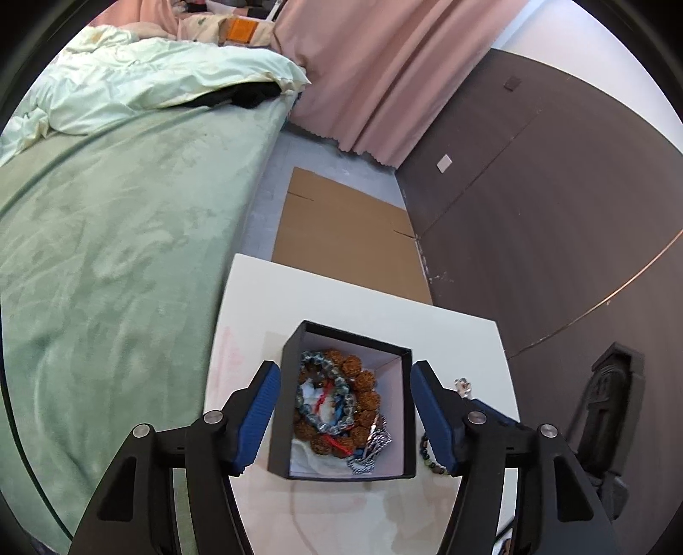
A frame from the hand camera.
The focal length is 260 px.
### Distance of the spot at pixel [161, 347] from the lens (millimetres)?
Estimated at 183 mm.

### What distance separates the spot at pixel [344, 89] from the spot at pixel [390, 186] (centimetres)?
That's roughly 67.1 cm.

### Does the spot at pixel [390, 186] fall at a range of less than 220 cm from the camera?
yep

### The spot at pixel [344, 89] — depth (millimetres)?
1100 mm or so.

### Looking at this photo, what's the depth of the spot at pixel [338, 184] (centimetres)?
Somewhere near 126.5 cm.

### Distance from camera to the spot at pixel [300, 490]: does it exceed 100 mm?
yep

